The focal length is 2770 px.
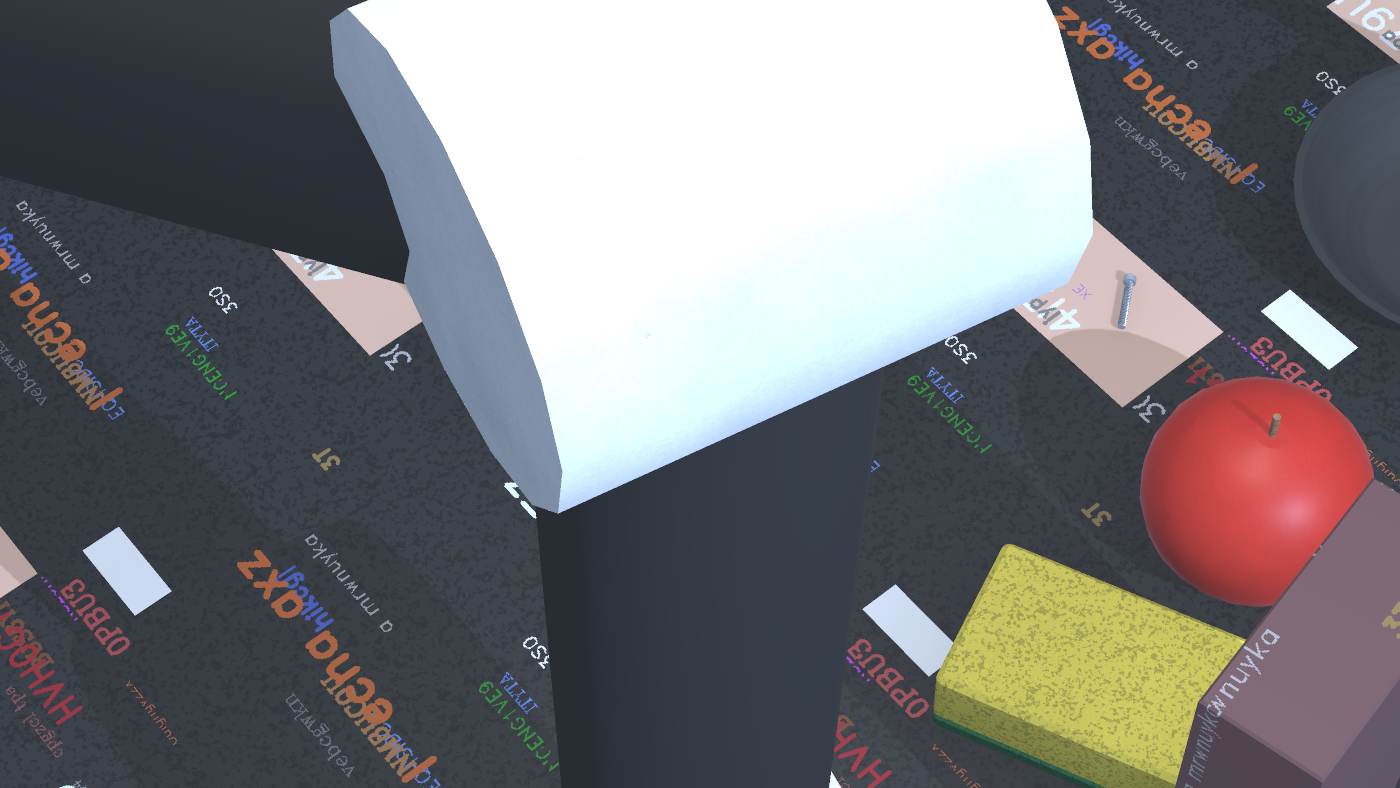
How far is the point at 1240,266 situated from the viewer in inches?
39.50

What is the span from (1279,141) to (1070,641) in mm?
250

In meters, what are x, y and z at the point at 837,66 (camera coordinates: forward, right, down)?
(0.384, 0.019, -0.045)

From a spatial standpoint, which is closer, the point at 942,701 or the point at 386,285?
the point at 942,701

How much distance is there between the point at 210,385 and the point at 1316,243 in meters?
0.394

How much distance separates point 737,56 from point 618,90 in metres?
0.018

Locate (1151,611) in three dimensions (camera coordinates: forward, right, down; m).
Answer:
(0.890, 0.145, 0.070)

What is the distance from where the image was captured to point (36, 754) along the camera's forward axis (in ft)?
2.976

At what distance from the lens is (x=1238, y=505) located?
875 mm

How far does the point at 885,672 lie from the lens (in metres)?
0.916

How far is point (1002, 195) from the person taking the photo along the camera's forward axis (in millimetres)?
396

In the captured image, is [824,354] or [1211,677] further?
[1211,677]

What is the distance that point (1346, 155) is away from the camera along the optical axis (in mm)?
1010

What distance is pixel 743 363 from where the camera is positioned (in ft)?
1.290

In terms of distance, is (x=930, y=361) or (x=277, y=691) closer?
(x=277, y=691)

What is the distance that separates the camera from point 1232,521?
0.876 metres

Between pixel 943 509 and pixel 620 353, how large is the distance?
579mm
